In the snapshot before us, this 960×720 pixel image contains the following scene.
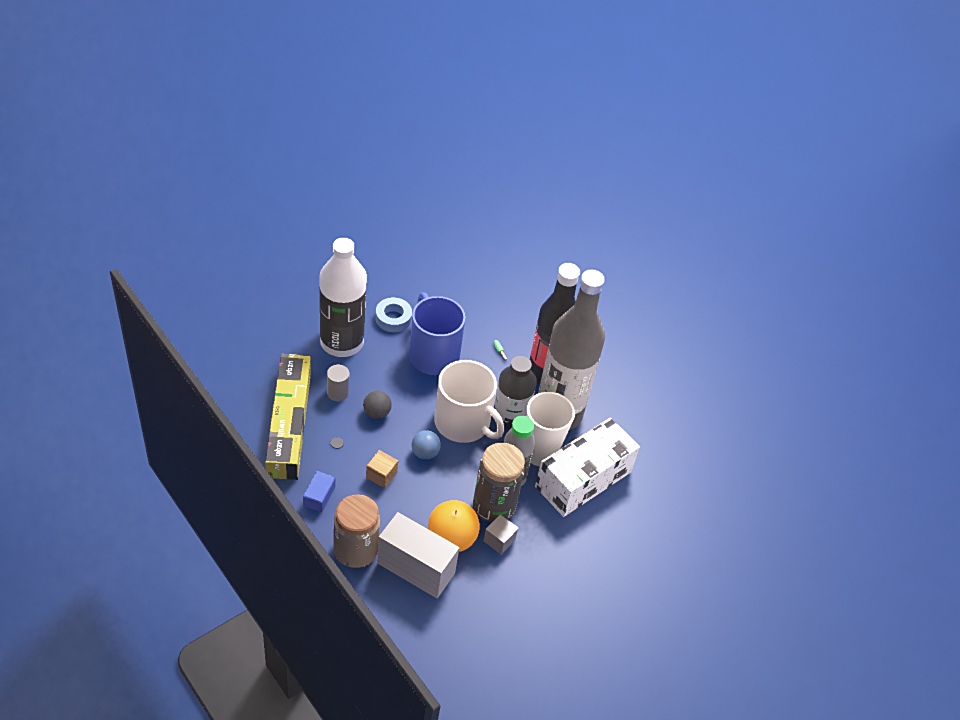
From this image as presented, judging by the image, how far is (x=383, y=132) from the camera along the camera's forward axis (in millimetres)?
2207

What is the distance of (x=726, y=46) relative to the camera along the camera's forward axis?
8.173ft

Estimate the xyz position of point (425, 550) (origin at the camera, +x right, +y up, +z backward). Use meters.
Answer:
(-0.072, -0.253, -1.573)

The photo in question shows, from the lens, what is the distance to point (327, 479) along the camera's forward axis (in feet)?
5.510

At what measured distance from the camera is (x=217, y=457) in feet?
3.965

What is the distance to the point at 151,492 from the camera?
65.70 inches

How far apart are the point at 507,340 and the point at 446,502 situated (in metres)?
0.368

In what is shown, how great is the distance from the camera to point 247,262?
6.446ft

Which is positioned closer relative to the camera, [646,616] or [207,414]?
[207,414]

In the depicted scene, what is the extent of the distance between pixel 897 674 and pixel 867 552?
0.189m

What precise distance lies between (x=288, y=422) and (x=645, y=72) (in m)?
1.142

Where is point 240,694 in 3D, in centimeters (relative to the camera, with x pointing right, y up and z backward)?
(-30.1, -42.0, -148.6)

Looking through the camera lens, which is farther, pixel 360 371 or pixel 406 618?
pixel 360 371

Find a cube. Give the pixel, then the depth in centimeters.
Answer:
(500,534), 164.5 centimeters

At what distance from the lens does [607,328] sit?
6.406 feet

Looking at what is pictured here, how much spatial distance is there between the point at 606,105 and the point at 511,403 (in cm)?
82.8

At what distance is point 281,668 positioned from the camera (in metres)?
1.443

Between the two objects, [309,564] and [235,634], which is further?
[235,634]

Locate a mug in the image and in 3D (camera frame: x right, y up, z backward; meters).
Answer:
[440,321], at (-0.062, 0.061, -1.872)
